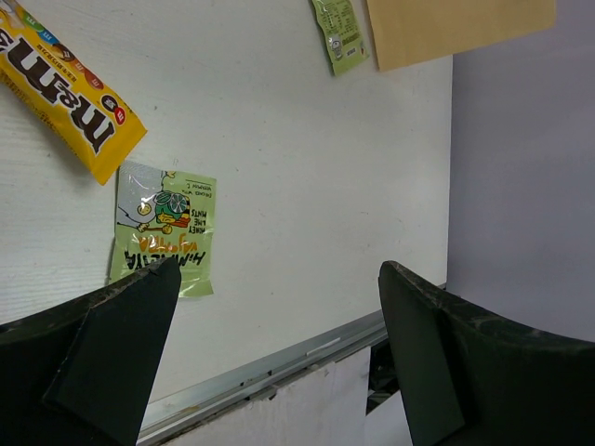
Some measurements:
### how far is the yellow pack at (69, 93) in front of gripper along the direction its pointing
Looks like 12.6 centimetres.

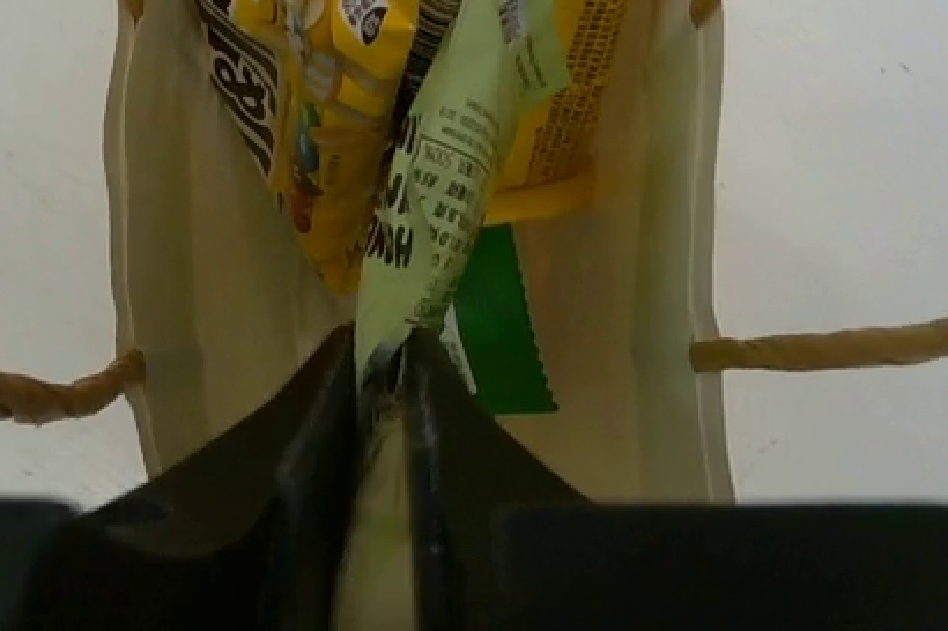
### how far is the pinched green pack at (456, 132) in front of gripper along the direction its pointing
Looks like 1.0 centimetres.

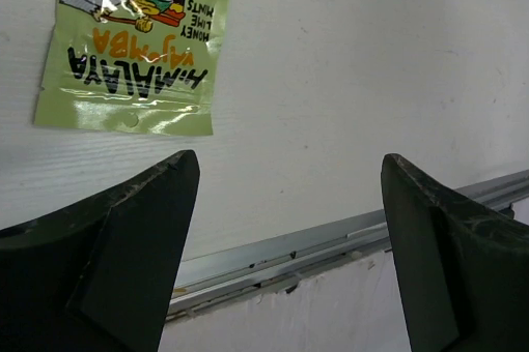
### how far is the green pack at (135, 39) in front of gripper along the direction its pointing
Looks like 8.0 centimetres.

